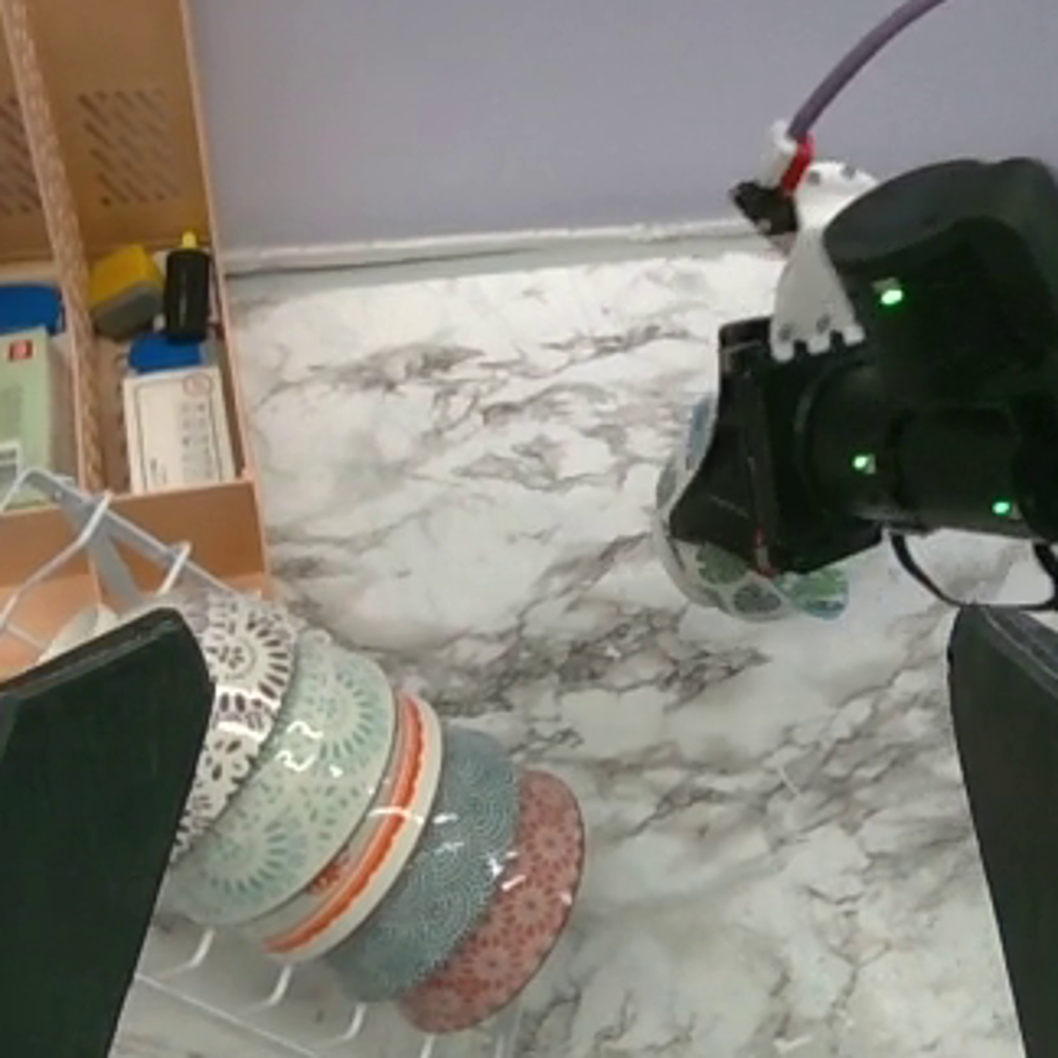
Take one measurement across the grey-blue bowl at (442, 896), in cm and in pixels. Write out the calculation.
Real size ≈ 10.5 cm
Edges: (374, 1000), (501, 750)
Size in the image = √((501 − 374)² + (1000 − 750)²) = 280 px
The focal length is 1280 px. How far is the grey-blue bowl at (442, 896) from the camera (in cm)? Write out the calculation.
Depth = focal length × real size ÷ size in the image = 1280 × 10.5 ÷ 280 = 48.0 cm
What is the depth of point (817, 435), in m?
0.47
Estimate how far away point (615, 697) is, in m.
0.70
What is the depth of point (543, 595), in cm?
73.5
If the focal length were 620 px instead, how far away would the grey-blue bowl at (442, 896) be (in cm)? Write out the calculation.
Depth = focal length × real size ÷ size in the image = 620 × 10.5 ÷ 280 = 23.2 cm
